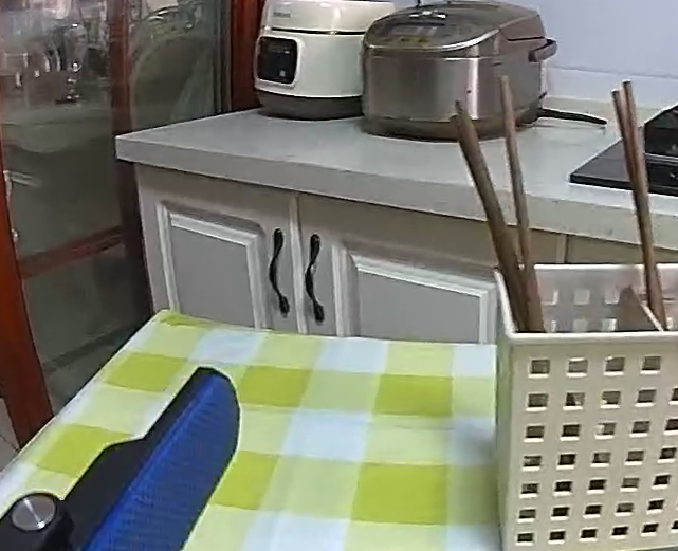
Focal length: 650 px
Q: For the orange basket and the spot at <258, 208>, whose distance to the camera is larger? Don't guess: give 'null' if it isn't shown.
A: null
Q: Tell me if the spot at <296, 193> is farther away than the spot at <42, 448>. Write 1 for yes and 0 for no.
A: 1
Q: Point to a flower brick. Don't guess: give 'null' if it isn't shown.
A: null
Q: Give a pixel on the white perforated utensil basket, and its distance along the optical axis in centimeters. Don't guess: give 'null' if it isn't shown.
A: <633, 426>, 27.5 cm
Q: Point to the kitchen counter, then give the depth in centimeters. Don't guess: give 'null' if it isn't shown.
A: <352, 157>, 88.3 cm
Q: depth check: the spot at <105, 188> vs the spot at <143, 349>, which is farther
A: spot at <105, 188>
